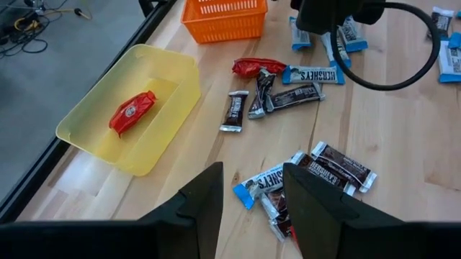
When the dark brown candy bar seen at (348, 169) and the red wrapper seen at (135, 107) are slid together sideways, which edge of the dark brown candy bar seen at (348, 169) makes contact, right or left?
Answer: left
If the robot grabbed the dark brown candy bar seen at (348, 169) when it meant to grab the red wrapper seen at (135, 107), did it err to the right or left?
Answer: right
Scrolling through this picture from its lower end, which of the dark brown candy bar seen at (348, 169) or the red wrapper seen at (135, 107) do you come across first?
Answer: the dark brown candy bar
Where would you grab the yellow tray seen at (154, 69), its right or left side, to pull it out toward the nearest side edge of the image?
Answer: left
